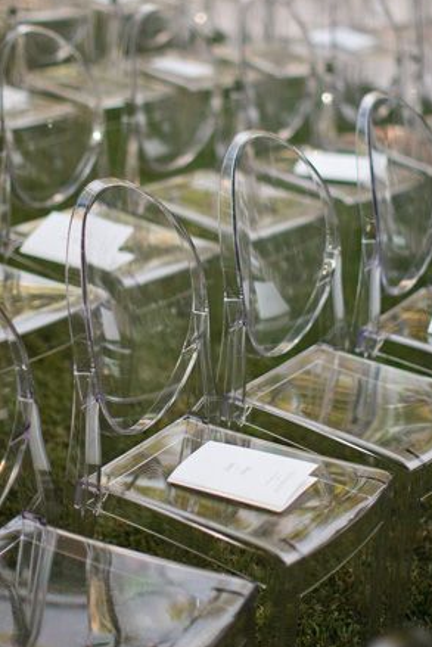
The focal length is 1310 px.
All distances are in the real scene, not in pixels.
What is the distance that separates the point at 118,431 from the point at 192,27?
2301 mm

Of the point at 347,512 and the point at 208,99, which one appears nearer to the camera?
the point at 347,512

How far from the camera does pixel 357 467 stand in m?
2.49

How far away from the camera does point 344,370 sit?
9.46 feet

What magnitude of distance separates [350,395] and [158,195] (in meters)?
1.16

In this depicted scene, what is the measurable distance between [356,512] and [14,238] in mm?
1343

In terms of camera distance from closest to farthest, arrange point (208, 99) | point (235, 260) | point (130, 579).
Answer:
1. point (130, 579)
2. point (235, 260)
3. point (208, 99)

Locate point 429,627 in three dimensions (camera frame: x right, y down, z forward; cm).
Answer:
(46, 65, 283)

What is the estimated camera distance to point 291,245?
2.92 meters

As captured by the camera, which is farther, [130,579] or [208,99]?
[208,99]

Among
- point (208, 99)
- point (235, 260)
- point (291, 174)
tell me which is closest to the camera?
point (235, 260)

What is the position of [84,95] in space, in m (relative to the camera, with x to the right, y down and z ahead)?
(-0.37, -0.64, 3.62)

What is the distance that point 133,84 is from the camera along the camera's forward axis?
12.6 feet

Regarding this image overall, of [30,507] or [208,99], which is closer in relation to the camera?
[30,507]

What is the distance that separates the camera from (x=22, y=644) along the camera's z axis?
202 centimetres

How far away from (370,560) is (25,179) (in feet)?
4.76

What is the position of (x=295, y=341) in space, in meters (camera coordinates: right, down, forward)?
(0.18, 0.04, 2.91)

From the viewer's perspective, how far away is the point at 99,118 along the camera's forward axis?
358 cm

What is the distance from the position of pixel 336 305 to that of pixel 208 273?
26.4 inches

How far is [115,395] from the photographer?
2523 mm

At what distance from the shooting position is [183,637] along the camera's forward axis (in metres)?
2.03

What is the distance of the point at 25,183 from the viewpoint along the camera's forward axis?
3447 millimetres

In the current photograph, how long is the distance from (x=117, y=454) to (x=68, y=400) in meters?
1.12
